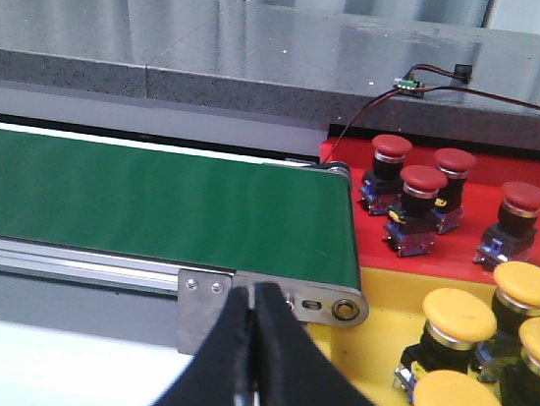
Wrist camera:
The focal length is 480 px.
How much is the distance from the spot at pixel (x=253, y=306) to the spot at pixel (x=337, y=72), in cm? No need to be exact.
Approx. 55 cm.

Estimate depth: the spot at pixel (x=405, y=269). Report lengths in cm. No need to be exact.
Approx. 38 cm.

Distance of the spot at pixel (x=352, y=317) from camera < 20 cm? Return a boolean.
False

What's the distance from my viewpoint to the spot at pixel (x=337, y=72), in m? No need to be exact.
Approx. 0.61 m.

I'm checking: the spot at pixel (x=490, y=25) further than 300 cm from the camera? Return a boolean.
False

